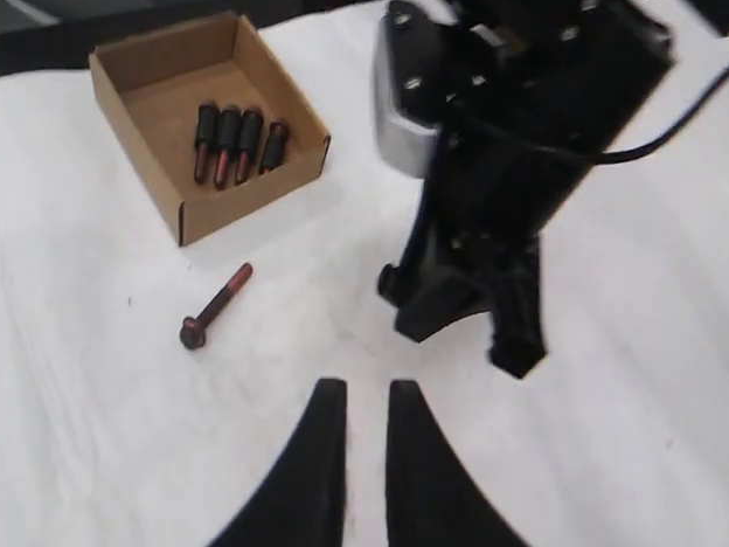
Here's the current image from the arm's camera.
1. How far from the camera would you say the point at (39, 267) is?
15 in
2. How much distance separates the camera from the point at (685, 459)?
16 in
3. Say the depth of the point at (167, 146).
18 in
